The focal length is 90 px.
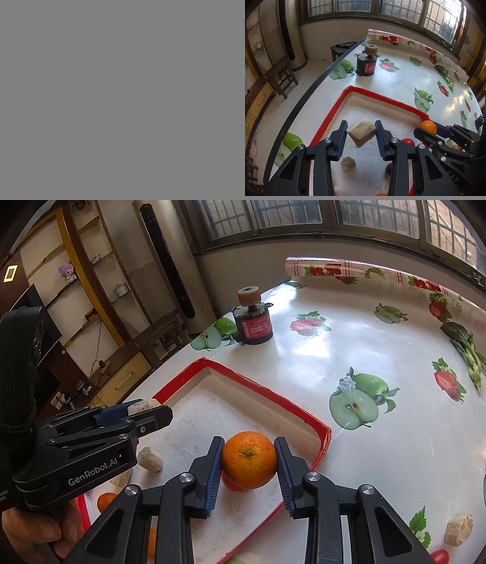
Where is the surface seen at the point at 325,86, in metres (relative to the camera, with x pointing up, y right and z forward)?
(0.031, -0.085, 0.216)

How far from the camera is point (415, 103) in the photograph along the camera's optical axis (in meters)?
0.226

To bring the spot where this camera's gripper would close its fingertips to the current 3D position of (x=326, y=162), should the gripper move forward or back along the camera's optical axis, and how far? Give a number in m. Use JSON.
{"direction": "back", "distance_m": 0.077}

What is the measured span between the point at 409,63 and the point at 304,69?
1751 mm

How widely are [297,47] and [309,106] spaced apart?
5.577 feet

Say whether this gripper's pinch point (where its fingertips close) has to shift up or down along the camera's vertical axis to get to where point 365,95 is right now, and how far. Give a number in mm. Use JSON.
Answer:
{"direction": "up", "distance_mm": 42}

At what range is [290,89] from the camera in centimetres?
117.5

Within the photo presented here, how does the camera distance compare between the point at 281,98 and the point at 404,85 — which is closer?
the point at 404,85

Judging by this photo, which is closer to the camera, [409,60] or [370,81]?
[370,81]

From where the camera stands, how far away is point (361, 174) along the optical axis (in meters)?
0.124

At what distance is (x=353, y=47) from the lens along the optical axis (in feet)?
1.159

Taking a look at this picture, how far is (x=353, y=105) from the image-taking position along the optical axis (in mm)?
209

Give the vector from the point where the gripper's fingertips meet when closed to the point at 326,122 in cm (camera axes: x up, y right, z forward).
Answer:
(-0.7, -6.2, 2.6)

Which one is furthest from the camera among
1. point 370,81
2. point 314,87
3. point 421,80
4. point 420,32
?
point 420,32

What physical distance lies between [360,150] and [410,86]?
0.782 ft

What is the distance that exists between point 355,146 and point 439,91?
359 millimetres

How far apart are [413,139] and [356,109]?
0.146 meters

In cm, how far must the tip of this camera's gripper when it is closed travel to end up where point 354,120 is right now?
5.8

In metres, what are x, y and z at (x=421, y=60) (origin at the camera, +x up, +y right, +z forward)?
(0.212, 0.335, 0.399)

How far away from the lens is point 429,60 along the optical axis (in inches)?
15.95

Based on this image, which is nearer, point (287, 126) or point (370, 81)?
point (287, 126)

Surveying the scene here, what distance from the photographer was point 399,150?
0.210ft

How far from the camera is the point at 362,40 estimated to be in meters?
0.460

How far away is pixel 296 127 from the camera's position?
14.7 centimetres

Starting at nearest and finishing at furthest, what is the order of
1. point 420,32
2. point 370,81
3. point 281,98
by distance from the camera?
point 370,81 → point 420,32 → point 281,98

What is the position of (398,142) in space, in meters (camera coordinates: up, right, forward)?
(-0.040, 0.035, 0.074)

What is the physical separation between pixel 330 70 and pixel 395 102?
18.9cm
